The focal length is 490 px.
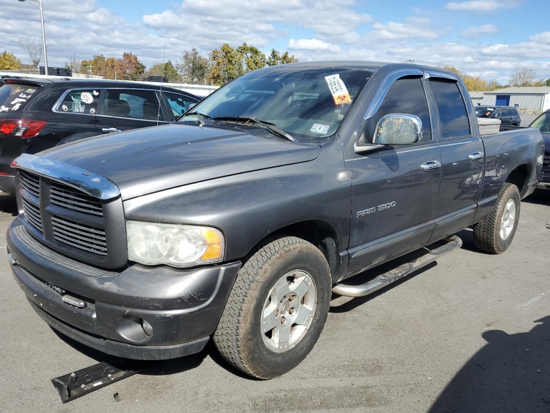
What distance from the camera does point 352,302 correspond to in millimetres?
4225

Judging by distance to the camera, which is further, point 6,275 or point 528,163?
point 528,163

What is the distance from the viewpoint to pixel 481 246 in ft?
18.6

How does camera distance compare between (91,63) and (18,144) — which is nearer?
(18,144)

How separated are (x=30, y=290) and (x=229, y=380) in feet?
4.24

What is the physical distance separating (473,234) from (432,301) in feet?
5.43

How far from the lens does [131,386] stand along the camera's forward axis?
291 cm

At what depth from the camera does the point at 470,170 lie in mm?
4508

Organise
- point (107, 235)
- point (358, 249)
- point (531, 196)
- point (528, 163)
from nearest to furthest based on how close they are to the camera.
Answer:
point (107, 235), point (358, 249), point (528, 163), point (531, 196)

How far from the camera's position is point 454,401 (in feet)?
9.40

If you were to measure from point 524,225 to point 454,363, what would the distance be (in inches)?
192

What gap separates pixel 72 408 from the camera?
2677 millimetres

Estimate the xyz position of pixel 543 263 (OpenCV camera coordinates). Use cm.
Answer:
(307, 65, 553)

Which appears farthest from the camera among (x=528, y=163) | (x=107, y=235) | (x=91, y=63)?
(x=91, y=63)

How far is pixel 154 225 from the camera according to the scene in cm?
244

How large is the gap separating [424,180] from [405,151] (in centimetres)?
32

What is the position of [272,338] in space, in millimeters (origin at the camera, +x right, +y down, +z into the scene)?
(-17, 798, 2956)

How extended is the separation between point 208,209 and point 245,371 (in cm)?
102

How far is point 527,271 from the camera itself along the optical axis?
5.24 m

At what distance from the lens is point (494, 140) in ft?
16.3

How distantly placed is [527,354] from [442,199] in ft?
4.56

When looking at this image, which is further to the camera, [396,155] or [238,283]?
[396,155]

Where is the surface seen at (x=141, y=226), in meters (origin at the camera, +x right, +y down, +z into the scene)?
(-0.66, 0.10, 2.44)
